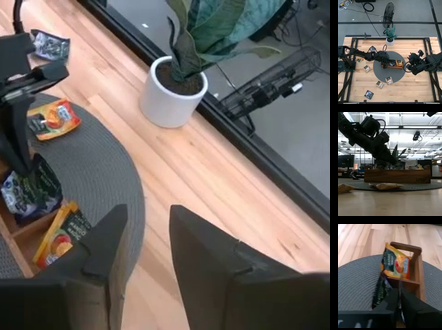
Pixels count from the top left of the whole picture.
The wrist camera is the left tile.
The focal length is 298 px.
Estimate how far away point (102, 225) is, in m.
0.085
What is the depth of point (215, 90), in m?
1.870
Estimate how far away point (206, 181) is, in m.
0.467
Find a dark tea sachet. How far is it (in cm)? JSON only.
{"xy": [30, 187], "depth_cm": 34.3}
